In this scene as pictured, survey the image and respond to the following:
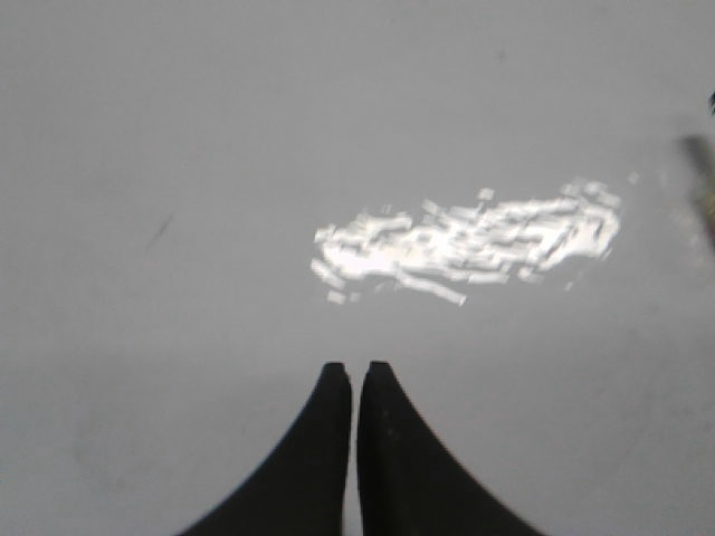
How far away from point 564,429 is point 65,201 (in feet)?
0.653

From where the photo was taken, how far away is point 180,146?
0.734ft

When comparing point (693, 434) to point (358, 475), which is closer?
point (358, 475)

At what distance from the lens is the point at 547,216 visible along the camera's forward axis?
221mm

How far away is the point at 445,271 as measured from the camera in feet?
0.688

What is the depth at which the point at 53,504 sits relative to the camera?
0.172 metres

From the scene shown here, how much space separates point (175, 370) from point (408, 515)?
143mm

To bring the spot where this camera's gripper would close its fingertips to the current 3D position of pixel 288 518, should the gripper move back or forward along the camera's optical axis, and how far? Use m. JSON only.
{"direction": "back", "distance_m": 0.053}

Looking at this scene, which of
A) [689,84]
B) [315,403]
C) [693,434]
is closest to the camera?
[315,403]

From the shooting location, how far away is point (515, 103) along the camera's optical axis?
242 millimetres

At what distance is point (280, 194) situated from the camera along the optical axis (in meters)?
0.218

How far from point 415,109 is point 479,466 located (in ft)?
0.470

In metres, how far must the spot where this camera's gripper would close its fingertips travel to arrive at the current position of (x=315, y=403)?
0.025

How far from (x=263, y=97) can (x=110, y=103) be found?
0.062 metres

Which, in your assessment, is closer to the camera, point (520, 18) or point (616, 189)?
point (616, 189)

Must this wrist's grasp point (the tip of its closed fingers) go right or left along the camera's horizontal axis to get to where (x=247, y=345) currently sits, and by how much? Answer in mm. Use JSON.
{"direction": "left", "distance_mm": 39}

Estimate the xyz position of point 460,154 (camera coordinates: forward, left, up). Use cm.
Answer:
(23.0, -4.3, 3.8)

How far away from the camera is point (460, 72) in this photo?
0.811 ft

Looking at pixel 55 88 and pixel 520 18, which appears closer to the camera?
pixel 55 88

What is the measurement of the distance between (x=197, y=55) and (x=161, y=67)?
0.016 m

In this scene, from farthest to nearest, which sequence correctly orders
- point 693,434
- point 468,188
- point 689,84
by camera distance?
point 689,84 → point 468,188 → point 693,434

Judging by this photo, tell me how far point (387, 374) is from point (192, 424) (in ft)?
0.338

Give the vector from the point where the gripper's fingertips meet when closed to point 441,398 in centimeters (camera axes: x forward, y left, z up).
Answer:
(7.4, -2.9, -1.9)

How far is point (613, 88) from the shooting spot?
9.76 inches

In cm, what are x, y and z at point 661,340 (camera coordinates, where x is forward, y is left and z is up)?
(20.1, -11.0, -3.4)

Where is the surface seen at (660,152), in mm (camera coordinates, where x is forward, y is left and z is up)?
(235, -128, 40)

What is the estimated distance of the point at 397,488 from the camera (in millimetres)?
71
